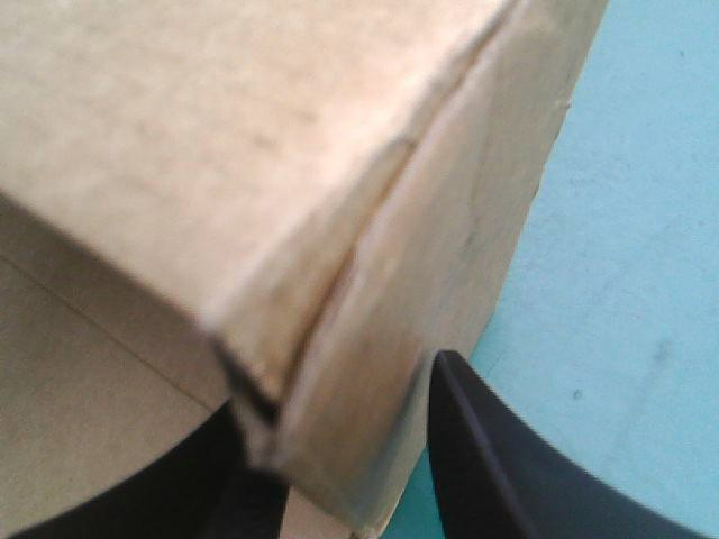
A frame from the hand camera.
Work out how far the point at <662, 244> is from the camera's viewpoint. [centimetres]
23.8 centimeters or so.
Length of the straight line joining the point at <688, 257> and the point at <99, 362> (centimetres)?
Somewhere around 25.9 centimeters.
Check whether the distance from the camera to the point at <662, 94> is below 70 centimeters. Yes or no?
yes
